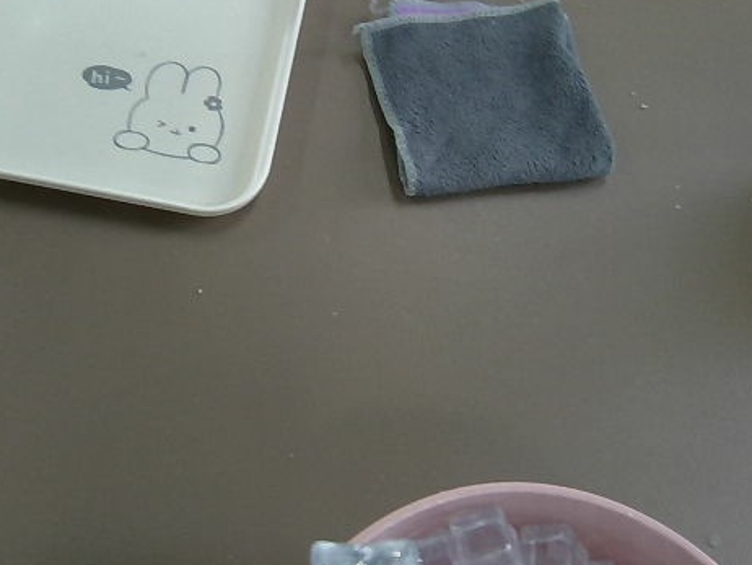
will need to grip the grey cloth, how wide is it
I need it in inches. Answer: 5.0 inches
